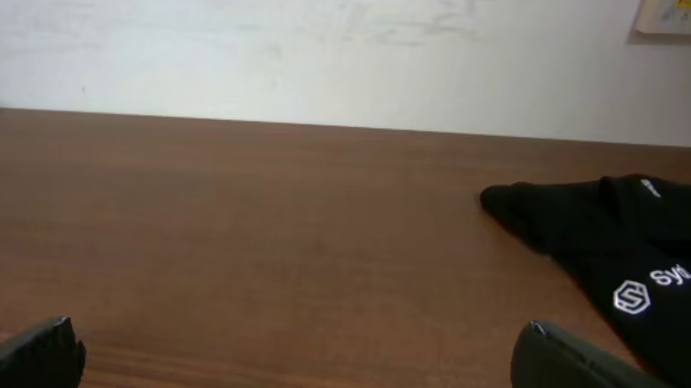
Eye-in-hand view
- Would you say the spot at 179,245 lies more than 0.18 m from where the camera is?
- Yes.
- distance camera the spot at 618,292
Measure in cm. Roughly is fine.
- The camera is separated from the spot at 618,292 by 36 cm.
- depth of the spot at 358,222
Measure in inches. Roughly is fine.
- The spot at 358,222 lies at roughly 17 in from the camera.
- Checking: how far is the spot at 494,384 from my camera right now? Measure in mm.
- The z-distance from the camera to the spot at 494,384 is 300 mm.
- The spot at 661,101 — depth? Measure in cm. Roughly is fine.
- Looking through the camera, the spot at 661,101 is about 62 cm away.
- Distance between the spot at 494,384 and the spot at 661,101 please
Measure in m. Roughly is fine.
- The distance separating the spot at 494,384 and the spot at 661,101 is roughly 0.50 m.
